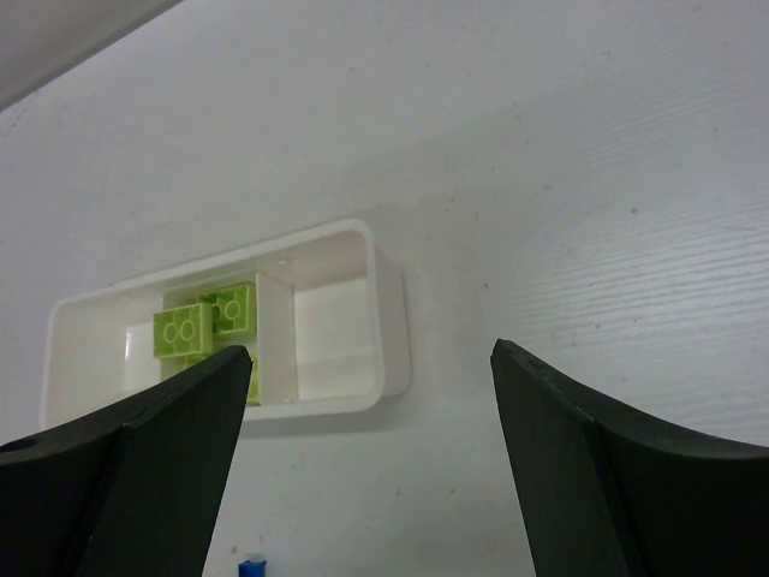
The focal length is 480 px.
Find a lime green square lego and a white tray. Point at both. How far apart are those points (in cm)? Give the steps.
Lime green square lego: pixel (183, 333), depth ≈ 30.6 cm
White tray: pixel (329, 345), depth ≈ 30.8 cm
Difference in the image plane ≈ 9.5 cm
Depth difference = 30.8 - 30.6 = 0.2 cm
Straight-line distance = √(difference in the image plane² + depth difference²) = √(9.5² + 0.2²) = 9.5 cm
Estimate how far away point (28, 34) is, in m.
0.512
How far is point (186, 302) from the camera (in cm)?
34.5
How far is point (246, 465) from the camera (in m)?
0.324
